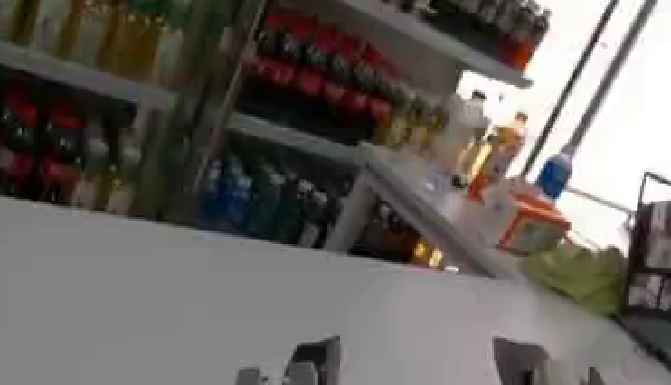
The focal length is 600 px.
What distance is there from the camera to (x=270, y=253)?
611mm

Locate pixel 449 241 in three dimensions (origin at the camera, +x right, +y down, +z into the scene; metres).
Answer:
(0.209, 0.089, 1.075)

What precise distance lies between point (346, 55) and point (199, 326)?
1.107m

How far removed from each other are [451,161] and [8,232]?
877 millimetres

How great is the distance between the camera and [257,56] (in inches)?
52.63

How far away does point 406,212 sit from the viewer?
1.214 meters

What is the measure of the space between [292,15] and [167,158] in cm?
46.9

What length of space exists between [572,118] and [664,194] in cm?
188.4

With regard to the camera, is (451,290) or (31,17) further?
(31,17)

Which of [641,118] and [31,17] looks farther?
[641,118]

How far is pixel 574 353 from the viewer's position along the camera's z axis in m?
0.729

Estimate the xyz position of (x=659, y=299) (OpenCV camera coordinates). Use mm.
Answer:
(566, 186, 992)

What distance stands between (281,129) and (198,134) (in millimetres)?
230

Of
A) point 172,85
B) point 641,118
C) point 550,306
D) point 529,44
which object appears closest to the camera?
point 550,306

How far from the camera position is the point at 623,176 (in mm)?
3010

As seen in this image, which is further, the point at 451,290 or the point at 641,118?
the point at 641,118

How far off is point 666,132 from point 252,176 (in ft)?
8.048

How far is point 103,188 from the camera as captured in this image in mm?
1304

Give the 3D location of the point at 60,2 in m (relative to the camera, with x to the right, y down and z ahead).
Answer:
(-0.497, -0.345, 1.135)

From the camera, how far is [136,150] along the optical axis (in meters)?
1.320

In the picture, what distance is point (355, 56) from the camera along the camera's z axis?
148.2 centimetres

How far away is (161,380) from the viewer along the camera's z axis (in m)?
0.380

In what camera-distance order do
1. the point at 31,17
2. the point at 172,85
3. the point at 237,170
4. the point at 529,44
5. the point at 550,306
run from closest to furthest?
the point at 550,306, the point at 31,17, the point at 172,85, the point at 237,170, the point at 529,44
